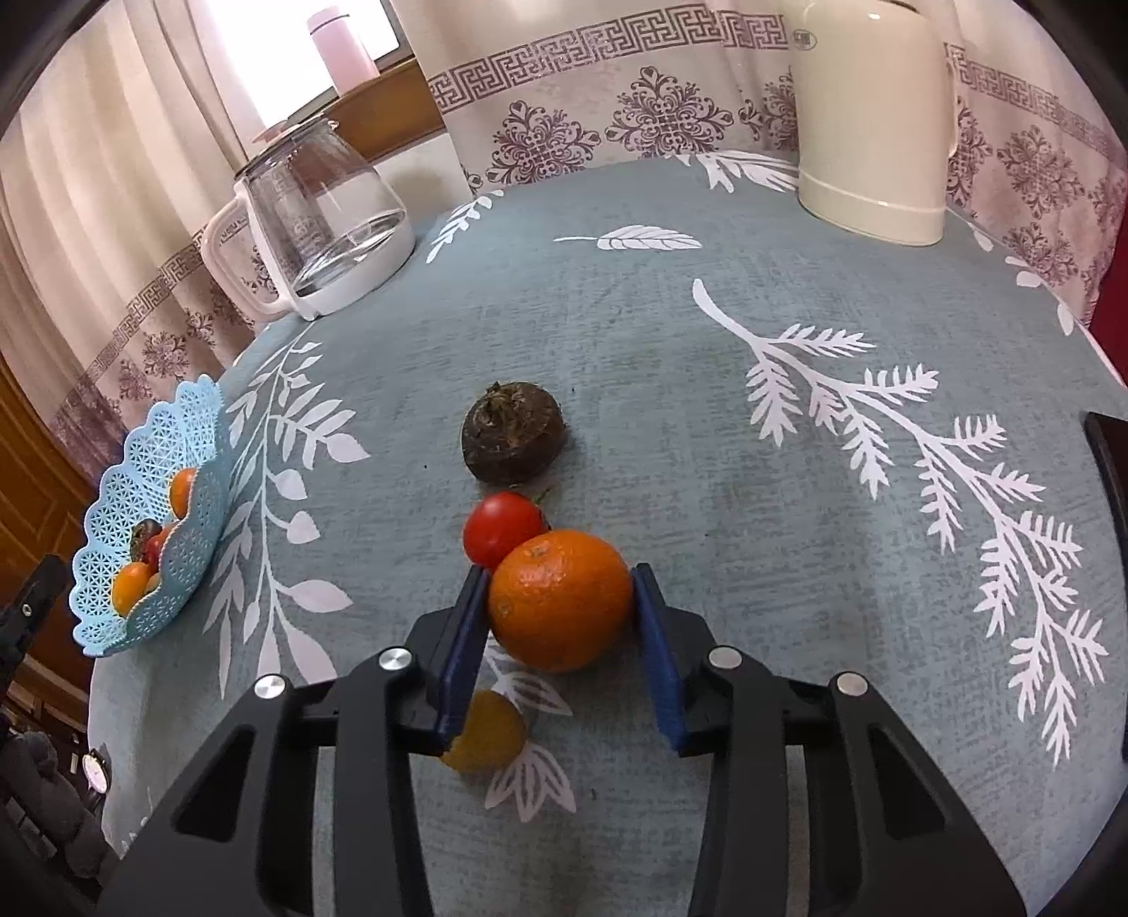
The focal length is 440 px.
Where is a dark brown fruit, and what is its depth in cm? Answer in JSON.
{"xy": [515, 428], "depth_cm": 15.8}
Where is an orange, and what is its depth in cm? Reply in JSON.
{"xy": [558, 606], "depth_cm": 9.9}
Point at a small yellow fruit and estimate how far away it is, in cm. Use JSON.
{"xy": [491, 740], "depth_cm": 9.6}
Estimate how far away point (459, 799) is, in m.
0.101
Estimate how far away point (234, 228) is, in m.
0.440
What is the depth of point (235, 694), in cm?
14.0
